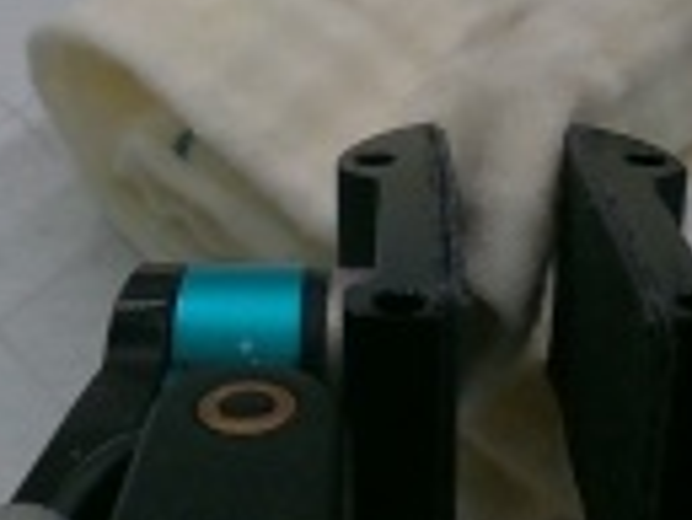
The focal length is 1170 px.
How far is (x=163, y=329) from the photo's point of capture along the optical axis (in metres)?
0.081

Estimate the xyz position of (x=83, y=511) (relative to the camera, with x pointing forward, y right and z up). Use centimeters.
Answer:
(6.9, -1.5, -1.4)

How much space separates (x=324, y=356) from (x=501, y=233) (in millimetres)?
25

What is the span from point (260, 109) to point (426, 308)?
3.4 centimetres

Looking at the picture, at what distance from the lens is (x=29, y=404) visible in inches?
5.01

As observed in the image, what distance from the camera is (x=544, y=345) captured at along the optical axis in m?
0.098

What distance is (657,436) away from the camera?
7.4 centimetres

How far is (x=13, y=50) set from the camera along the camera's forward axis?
15.4 centimetres

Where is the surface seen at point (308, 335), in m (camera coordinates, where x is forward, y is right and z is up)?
(0.080, -0.002, -0.005)

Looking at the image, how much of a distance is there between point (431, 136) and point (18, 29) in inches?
3.25

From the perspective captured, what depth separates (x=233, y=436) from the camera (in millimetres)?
68

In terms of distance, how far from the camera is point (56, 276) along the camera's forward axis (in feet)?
0.446

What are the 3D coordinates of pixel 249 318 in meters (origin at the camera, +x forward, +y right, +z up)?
(0.081, -0.006, -0.004)

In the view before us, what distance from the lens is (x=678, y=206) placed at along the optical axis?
0.090m

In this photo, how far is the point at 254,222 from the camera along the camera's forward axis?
101mm

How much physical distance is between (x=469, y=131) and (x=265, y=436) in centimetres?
4.2
